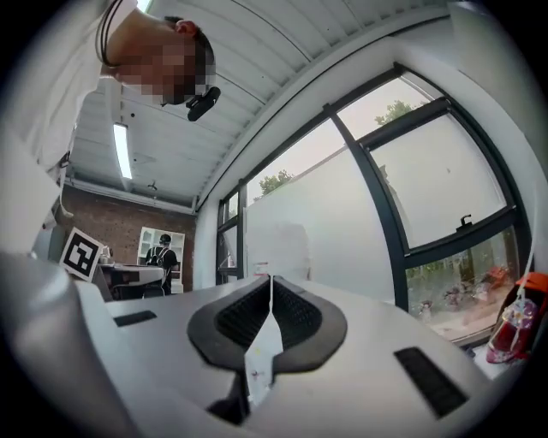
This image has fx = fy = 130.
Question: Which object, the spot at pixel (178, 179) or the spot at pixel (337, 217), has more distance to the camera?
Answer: The spot at pixel (178, 179).

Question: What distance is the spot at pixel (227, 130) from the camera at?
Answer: 1.57 metres.

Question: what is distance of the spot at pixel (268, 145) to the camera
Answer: 1.58 metres.

